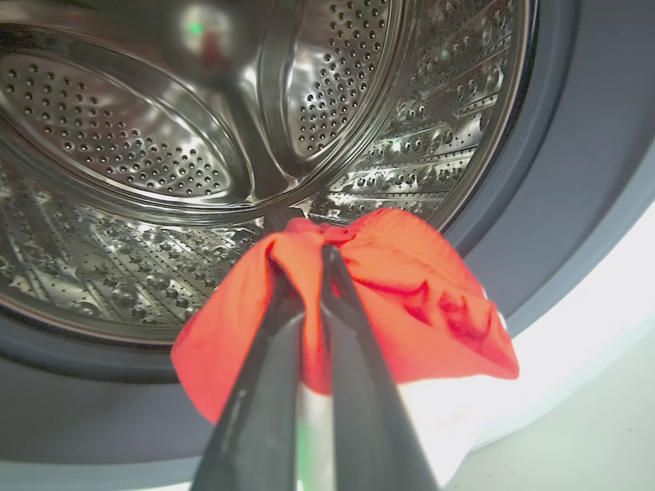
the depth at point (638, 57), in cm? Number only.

13.5

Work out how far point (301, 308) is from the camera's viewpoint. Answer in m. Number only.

0.082

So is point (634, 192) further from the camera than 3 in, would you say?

Yes.

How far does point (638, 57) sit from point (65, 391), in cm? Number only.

29.5

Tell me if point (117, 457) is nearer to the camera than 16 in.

Yes.

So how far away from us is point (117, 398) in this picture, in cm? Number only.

17.1

